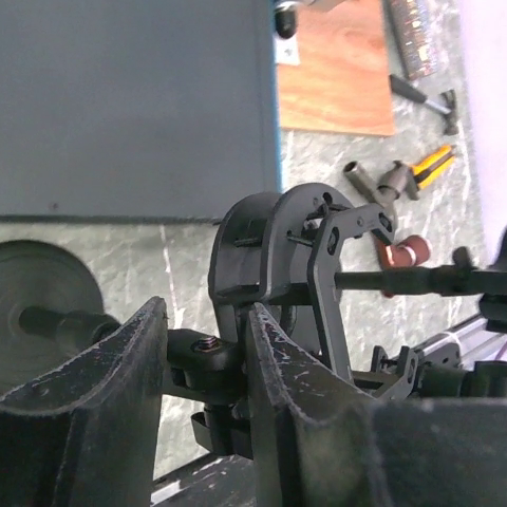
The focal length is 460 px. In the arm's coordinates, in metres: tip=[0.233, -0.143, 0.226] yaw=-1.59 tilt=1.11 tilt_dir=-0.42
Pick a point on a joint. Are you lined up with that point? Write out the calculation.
Joint: pixel (209, 354)
Where the gripper would land if lowered vertically: (34, 300)
Gap right in the picture: about -0.006 m (as if seen from straight overhead; perspective puts the point's pixel right of the landing spot)
Gap up in the picture: about -0.013 m
Picture right, in the arm's axes = (cos(yaw), sin(yaw)) = (cos(-1.59), sin(-1.59)) = (-0.019, -1.000)
Picture up, in the arm's axes = (-sin(yaw), cos(yaw)) = (1.000, -0.019)
Move = gap right * picture right + gap up * picture up = -0.006 * (-0.019, -1.000) + (-0.013) * (1.000, -0.019) = (-0.013, 0.006) m
Target = tip + move = (0.233, -0.143) + (-0.013, 0.006) = (0.220, -0.137) m
Length of the move = sqrt((-0.013)^2 + 0.006^2) = 0.014 m
Lined up (within 0.02 m)? 0.014 < 0.02, so yes
